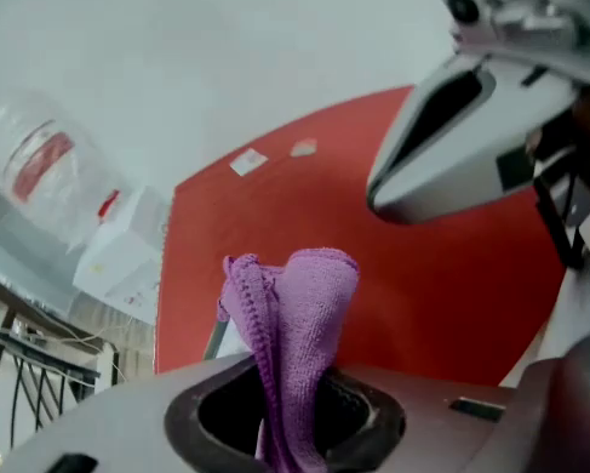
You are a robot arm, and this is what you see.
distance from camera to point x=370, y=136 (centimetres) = 40.9
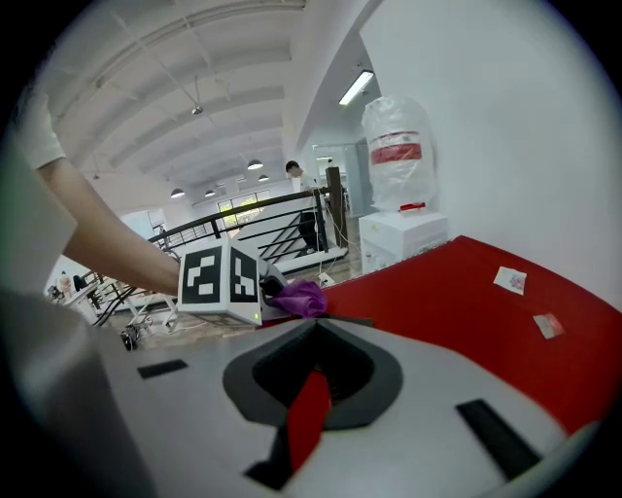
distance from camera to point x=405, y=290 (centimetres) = 30.4
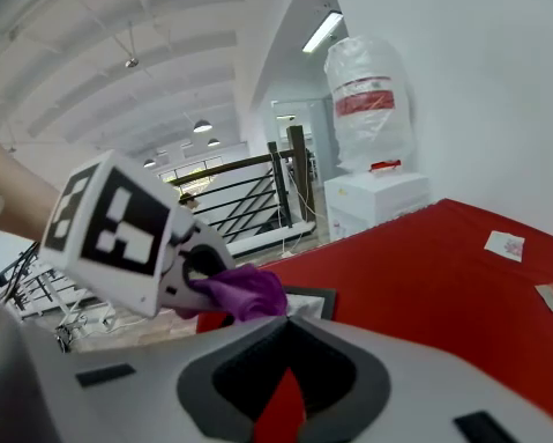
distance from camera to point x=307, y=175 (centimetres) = 203.1
